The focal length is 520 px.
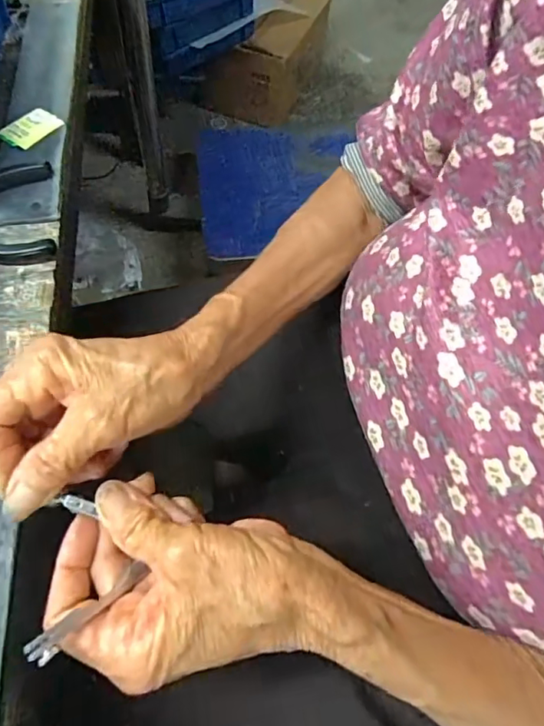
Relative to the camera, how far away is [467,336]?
0.833 feet

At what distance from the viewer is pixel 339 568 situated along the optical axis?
0.26 metres

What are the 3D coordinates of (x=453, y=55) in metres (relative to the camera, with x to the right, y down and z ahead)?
(0.091, -0.154, 0.236)

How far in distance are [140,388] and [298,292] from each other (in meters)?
0.12

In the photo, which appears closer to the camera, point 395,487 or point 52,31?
point 395,487

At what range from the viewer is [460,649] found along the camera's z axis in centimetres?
25.6

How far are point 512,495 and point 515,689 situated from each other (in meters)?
0.07

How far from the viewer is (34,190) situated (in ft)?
1.18

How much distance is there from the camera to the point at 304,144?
120.9 cm

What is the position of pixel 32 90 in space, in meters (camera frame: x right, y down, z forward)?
(-0.225, -0.254, 0.422)

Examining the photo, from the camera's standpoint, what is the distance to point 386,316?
0.29 metres

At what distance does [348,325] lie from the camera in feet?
1.04

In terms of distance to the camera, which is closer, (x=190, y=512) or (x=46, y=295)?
(x=190, y=512)

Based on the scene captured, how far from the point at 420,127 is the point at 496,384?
0.468 ft

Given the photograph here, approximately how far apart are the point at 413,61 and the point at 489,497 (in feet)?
0.76

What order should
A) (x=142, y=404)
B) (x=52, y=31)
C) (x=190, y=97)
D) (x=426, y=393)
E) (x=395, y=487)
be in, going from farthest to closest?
(x=190, y=97), (x=52, y=31), (x=395, y=487), (x=426, y=393), (x=142, y=404)

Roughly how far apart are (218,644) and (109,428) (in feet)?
0.30

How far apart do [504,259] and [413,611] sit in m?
0.16

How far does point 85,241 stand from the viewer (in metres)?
1.12

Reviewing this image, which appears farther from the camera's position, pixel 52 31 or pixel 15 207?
pixel 52 31

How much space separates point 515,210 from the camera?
23.0 centimetres

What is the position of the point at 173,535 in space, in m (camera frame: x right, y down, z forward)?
(-0.042, 0.066, 0.234)

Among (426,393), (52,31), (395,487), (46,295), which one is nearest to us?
(426,393)
